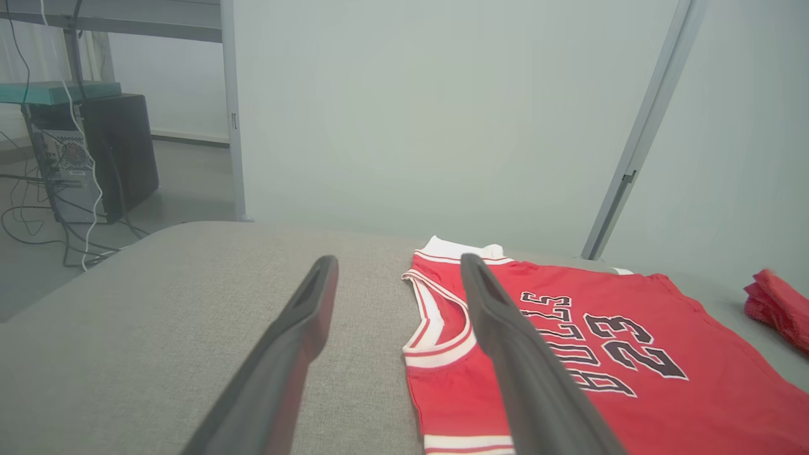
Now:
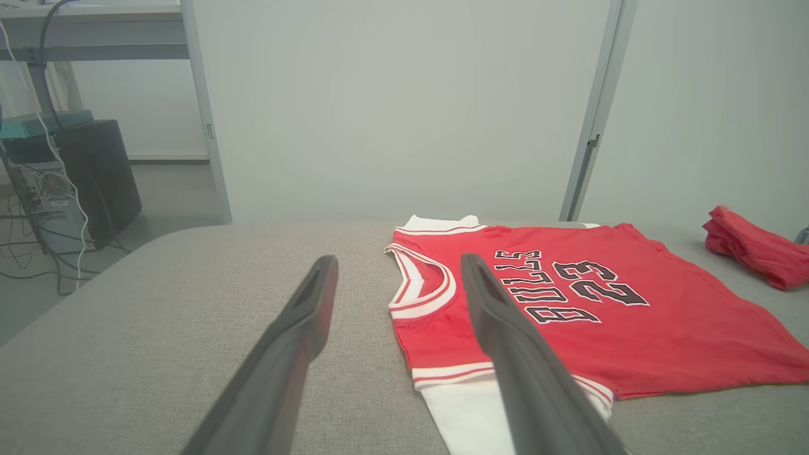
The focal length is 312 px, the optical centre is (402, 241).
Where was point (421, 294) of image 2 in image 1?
[440, 340]
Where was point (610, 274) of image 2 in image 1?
[646, 336]
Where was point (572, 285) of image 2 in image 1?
[605, 346]
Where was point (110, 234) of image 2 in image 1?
[122, 210]
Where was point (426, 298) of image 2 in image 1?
[445, 346]
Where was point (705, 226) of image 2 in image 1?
[747, 289]
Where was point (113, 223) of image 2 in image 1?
[127, 198]
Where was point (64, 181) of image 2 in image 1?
[84, 151]
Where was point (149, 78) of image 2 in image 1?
[182, 57]
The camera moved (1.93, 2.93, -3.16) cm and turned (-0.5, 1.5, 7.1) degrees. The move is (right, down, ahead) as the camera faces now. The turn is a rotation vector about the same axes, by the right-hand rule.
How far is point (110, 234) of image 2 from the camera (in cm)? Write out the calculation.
Match in image 1: (122, 210)
Lens distortion: too large to triangulate
Estimated depth ~ 128.0 cm
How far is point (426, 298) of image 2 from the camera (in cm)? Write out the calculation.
Match in image 1: (445, 346)
Lens distortion: small
With the camera's turn undone = (445, 346) rotated by (0.5, -1.5, -7.1) degrees = (449, 337)
Disparity in y = 337 - 298 = 39 px
Pixels from centre = 337 - 241 = 96 px
Depth = (focal length * move down - pixels from centre * move ahead) / disparity = (312 * 2.93 - 96 * (-3.16)) / 39 = (914.16 - (-303.36)) / 39 = 1217.52 / 39 = 31.2 cm
